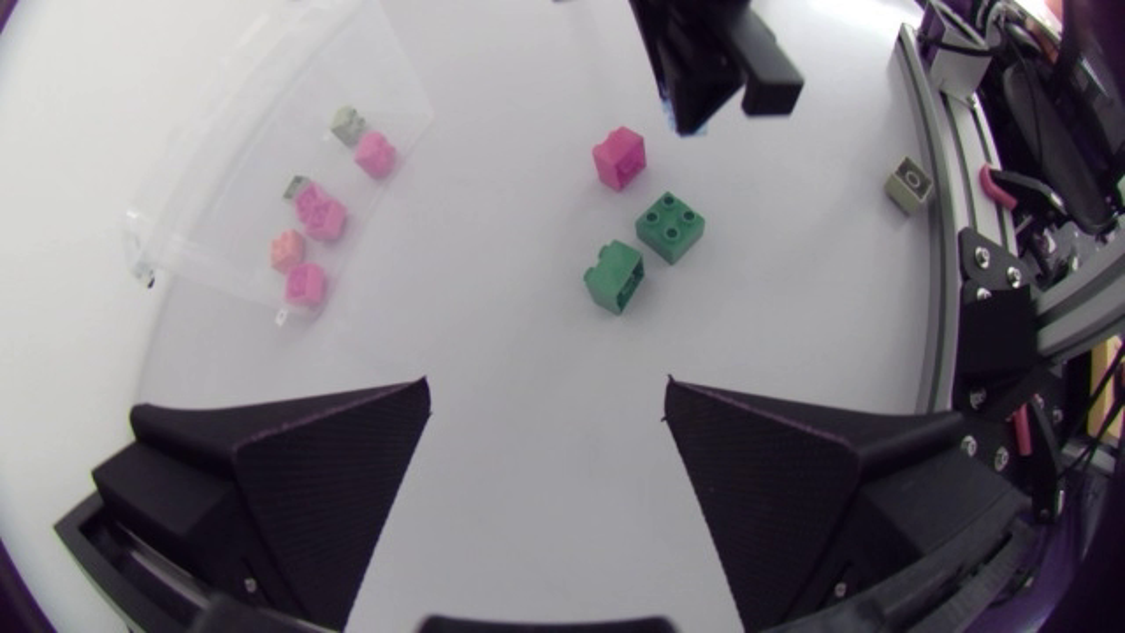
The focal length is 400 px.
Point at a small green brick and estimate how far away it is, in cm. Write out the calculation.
Position in the image: (670, 225)
Opposite edges: (649, 207), (690, 245)
Span in pixels = √((690 − 649)² + (245 − 207)²) = 56 px
Physical span ≈ 3.4 cm
Depth = focal length × physical span / span in pixels = 400 × 3.4 / 56 = 24.3 cm
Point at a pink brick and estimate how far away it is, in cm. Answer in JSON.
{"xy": [619, 155], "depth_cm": 24.4}
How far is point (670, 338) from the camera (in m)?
0.23
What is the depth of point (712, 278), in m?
0.23
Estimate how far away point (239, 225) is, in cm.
20.4
